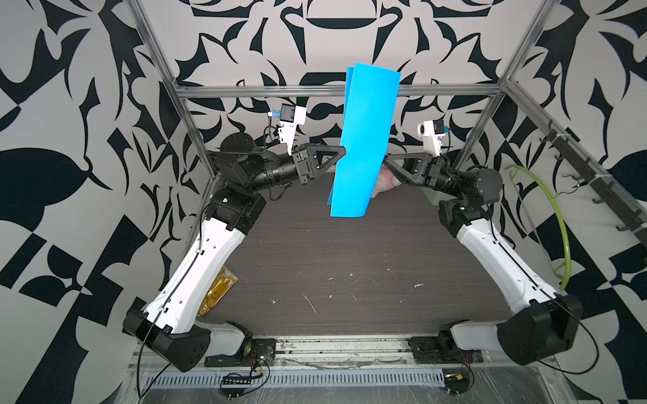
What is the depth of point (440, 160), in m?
0.507
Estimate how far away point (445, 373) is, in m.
0.732
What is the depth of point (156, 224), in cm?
86.2
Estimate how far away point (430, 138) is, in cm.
53.8
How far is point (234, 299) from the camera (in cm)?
85.5
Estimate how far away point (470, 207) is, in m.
0.560
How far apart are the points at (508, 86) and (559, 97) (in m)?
0.198
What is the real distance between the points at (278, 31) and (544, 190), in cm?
91.4
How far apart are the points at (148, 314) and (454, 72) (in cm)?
109.2
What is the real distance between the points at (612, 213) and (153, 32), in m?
1.316
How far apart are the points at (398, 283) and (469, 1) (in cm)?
90.3
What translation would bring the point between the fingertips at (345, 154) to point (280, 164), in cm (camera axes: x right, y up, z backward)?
-12.3, -2.4, 3.1
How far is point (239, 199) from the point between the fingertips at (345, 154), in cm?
21.9
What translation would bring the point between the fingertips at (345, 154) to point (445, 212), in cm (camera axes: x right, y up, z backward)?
22.3, -11.9, -4.9
